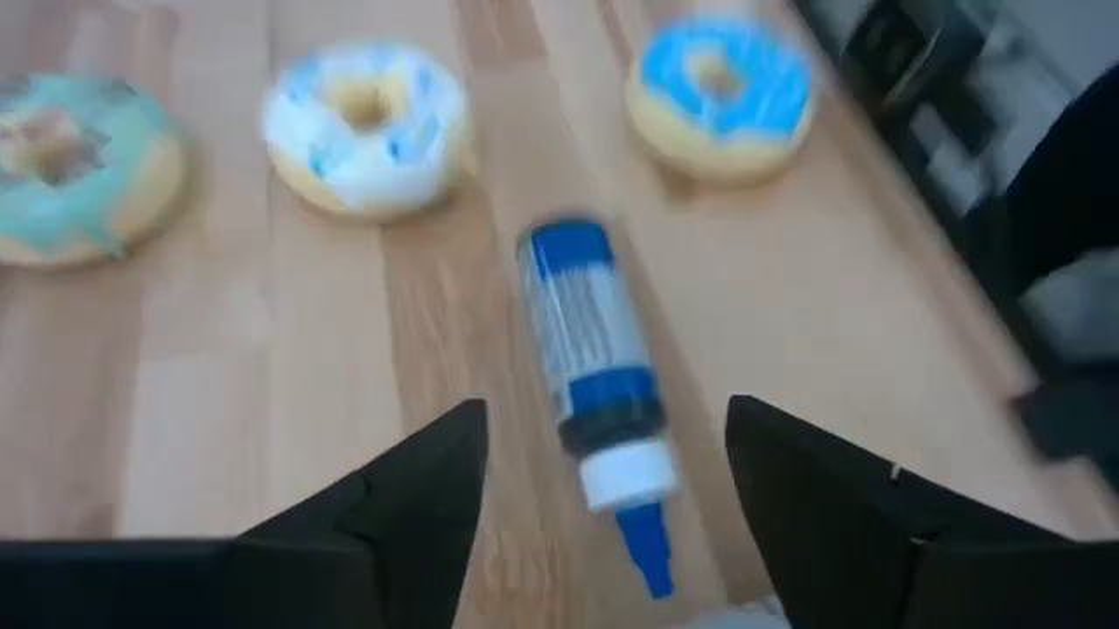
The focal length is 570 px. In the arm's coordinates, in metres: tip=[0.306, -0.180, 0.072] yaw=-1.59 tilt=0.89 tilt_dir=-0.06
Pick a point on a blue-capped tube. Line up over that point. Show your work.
Blue-capped tube: at (595, 388)
Spot straight below the gripper: (590, 495)
Gap right in the picture ≈ 0.000 m
Gap up in the picture ≈ 0.029 m
Picture right, in the arm's axes = (cos(yaw), sin(yaw)) = (cos(-1.59), sin(-1.59)) = (-0.019, -1.000)
Picture up, in the arm's axes = (-sin(yaw), cos(yaw)) = (1.000, -0.019)
Move = gap right × picture right + gap up × picture up = 0.000 × (-0.019, -1.000) + 0.029 × (1.000, -0.019) = (0.029, -0.001) m
New position = tip + move = (0.306, -0.180) + (0.029, -0.001) = (0.335, -0.181) m
Length of the move = √(0.029² + (-0.001)²) = 0.029 m
Already lined up (within 0.02 m)? 0.029 ≥ 0.02, so no
